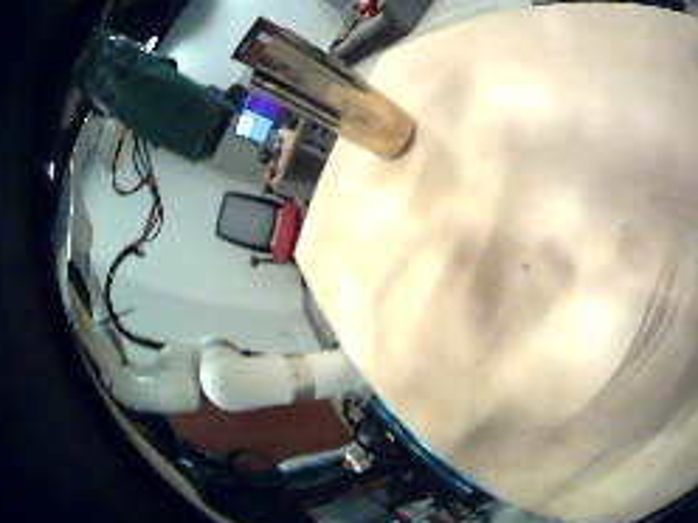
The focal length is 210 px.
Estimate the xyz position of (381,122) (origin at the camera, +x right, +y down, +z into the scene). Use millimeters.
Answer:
(38, -214, 283)

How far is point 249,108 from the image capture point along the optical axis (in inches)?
59.19

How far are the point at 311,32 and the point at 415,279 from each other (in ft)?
14.233

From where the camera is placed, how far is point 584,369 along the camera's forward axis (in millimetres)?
108

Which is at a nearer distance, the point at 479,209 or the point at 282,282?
the point at 479,209

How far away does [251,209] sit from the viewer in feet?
6.017

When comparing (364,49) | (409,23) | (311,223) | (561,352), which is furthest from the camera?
(364,49)

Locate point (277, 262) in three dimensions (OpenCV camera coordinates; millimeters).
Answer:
(-594, 28, 1834)

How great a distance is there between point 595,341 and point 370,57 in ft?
11.809

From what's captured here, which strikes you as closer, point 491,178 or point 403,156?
point 491,178

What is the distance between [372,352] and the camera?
0.365 metres

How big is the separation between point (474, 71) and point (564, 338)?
407mm

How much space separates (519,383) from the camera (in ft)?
0.534

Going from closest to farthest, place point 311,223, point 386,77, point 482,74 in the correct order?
point 482,74
point 386,77
point 311,223

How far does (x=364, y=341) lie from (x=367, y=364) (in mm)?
40

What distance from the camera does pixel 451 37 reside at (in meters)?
0.249

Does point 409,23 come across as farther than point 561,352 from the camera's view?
Yes

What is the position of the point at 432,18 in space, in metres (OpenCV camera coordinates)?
(0.614, -2.555, 1.159)

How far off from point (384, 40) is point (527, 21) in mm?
3069

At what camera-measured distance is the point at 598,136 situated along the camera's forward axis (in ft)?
0.265

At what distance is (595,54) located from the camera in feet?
0.142

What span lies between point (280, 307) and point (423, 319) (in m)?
2.069

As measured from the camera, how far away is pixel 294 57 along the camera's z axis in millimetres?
202
